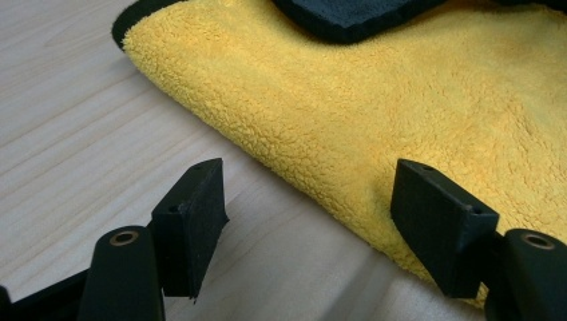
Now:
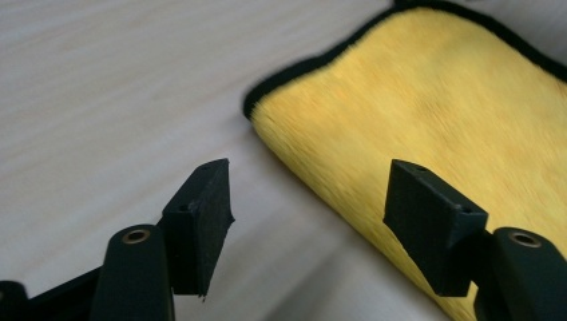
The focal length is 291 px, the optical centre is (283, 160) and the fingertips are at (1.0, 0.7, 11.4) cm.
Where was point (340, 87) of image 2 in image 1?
[230, 18]
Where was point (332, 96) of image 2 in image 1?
[222, 30]
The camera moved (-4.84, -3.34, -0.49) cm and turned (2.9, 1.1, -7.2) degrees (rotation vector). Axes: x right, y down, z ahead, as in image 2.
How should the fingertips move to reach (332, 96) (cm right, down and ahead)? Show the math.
Match in image 1: (222, 30)
Lens distortion: small
Corrected for the turn = (222, 30) rotated by (-2.9, -1.1, 7.2) degrees = (233, 40)
Disparity in x = 233 − 332 = -99 px
Pixels from centre = 233 − 283 = -50 px
Depth = (focal length × move right − pixels from centre × move ahead) / disparity = (291 × (-4.84) − (-50) × (-0.49)) / (-99) = (-1408.44 − 24.5) / (-99) = -1432.94 / (-99) = 14.5 cm
Right of the camera = (x − centre x) × depth / focal length = (332 − 283) × 14.5 / 291 = 2.4 cm
Down from the camera = (y − centre y) × depth / focal length = (96 − 160) × 14.5 / 291 = -3.2 cm
From the fingertips = (right, down, depth) − fingertips = (2.4, -3.2, 14.5) − (1.0, 0.7, 11.4) = (1.4, -3.9, 3.1) cm
Is that point where the fingertips would close? no
